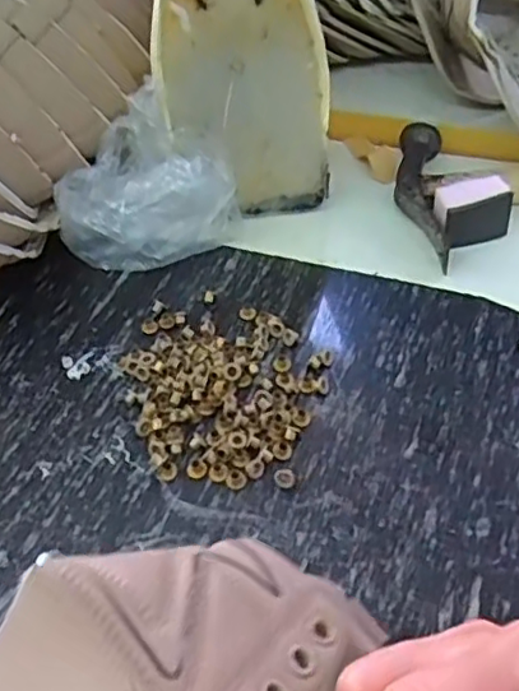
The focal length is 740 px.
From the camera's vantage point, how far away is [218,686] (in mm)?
204

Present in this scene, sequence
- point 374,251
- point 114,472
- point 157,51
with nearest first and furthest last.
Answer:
point 114,472
point 157,51
point 374,251

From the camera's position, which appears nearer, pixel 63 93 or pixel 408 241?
pixel 63 93

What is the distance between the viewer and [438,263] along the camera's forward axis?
1.607 ft

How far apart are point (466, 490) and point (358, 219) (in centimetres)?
23.9

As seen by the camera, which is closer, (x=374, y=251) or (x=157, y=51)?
(x=157, y=51)

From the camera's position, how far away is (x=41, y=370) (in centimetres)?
42.5

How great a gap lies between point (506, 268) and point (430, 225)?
0.187ft

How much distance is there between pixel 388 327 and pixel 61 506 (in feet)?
0.67

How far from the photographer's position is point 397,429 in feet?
1.25

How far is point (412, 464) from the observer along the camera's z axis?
0.37 meters

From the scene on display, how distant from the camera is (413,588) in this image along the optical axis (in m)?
0.33

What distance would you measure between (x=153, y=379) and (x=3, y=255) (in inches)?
5.01

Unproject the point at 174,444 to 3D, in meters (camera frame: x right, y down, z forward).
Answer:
(-0.044, 0.050, 0.379)

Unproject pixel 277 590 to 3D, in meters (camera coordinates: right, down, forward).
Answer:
(0.006, 0.076, 0.235)

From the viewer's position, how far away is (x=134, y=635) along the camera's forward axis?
201 mm

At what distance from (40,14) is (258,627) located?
387mm

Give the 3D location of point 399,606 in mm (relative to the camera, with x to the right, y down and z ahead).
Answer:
(59, 110, 320)

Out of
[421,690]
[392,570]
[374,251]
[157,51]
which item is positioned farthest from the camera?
[374,251]

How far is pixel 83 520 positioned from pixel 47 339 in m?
0.13

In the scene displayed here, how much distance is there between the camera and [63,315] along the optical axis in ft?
1.49

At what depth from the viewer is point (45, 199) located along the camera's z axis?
1.548 ft

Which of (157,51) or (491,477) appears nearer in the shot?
(491,477)
